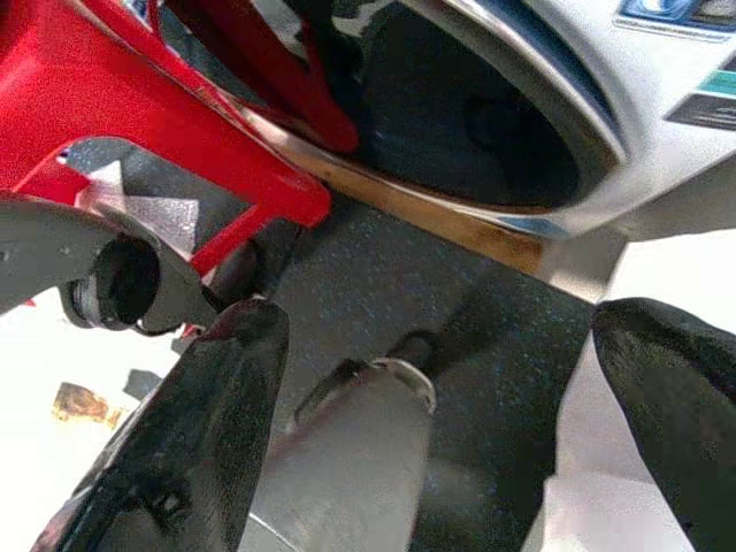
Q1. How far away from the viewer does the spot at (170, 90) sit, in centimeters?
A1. 38.8 centimeters

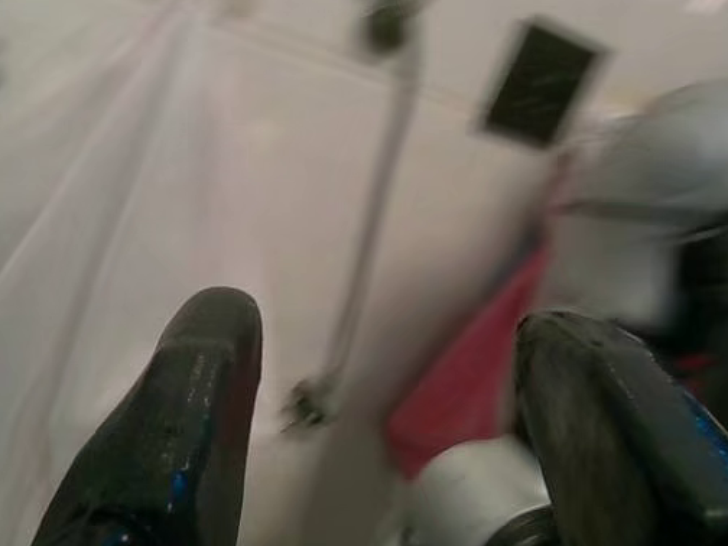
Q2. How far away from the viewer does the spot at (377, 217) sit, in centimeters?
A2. 52.7 centimeters

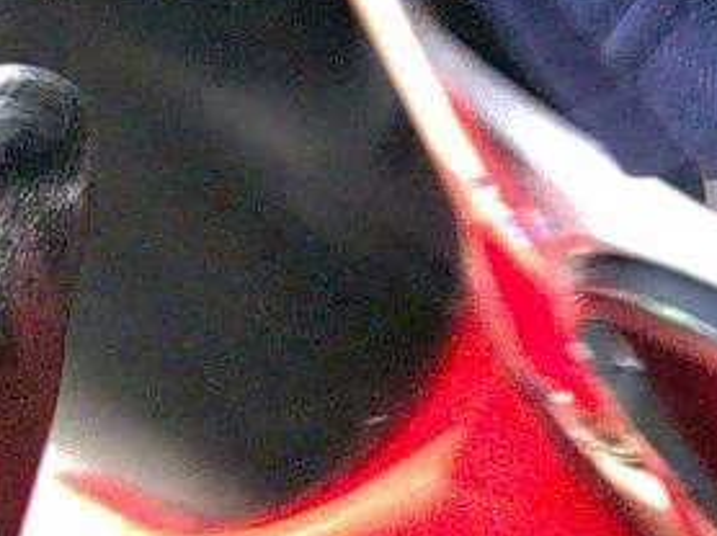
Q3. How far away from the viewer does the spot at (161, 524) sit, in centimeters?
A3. 52.0 centimeters

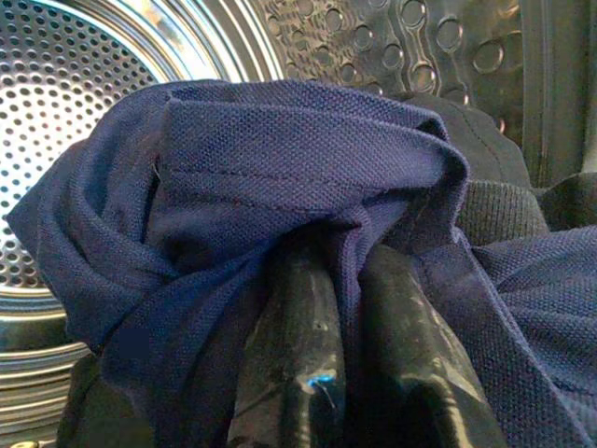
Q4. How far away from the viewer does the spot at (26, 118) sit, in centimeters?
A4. 42.7 centimeters

